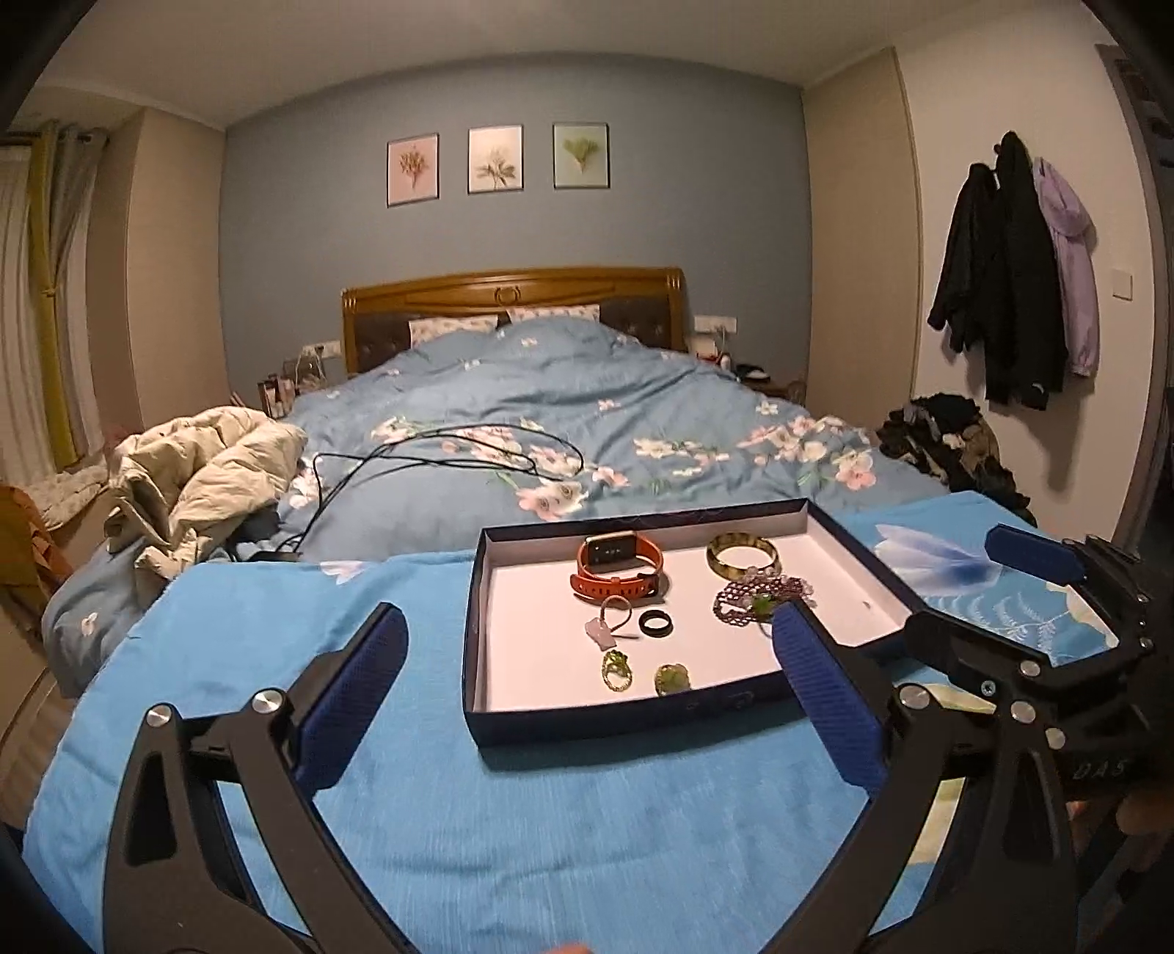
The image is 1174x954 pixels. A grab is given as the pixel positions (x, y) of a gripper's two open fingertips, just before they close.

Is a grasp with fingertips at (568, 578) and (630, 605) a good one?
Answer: No

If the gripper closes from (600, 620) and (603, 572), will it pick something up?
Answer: Yes

